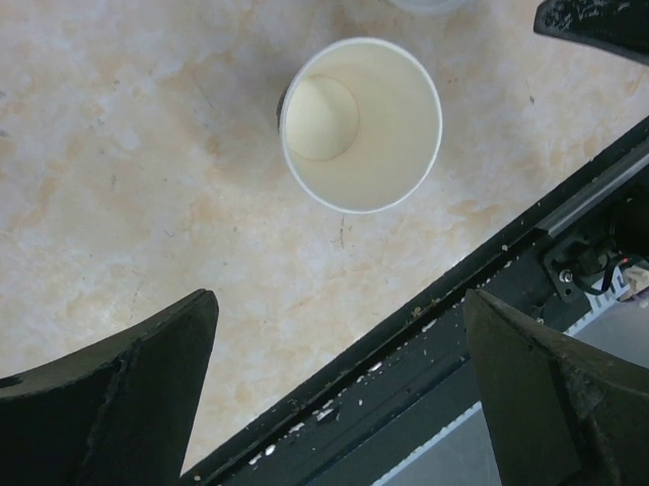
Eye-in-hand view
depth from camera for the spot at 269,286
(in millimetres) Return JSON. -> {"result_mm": 360}
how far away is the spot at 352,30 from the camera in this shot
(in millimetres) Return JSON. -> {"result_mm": 312}
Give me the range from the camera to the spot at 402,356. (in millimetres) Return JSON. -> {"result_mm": 414}
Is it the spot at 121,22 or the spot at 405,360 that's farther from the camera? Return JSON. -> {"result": "spot at 405,360"}
